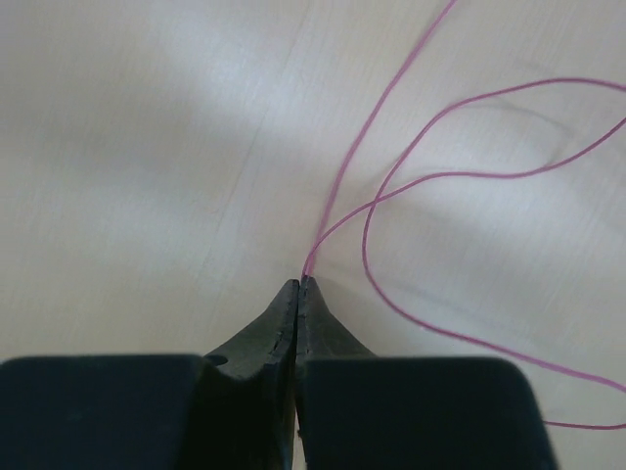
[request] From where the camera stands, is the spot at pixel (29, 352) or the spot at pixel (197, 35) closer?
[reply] The spot at pixel (197, 35)
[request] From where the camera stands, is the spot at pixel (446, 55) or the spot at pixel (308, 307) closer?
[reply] The spot at pixel (308, 307)
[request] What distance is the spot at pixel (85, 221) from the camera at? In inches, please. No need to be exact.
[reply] Around 6 inches
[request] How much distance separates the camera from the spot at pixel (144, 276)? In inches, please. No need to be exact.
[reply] Around 7 inches
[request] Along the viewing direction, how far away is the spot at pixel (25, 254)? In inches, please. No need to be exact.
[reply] Around 7 inches
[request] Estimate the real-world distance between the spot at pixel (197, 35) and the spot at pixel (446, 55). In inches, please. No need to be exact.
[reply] Around 4 inches
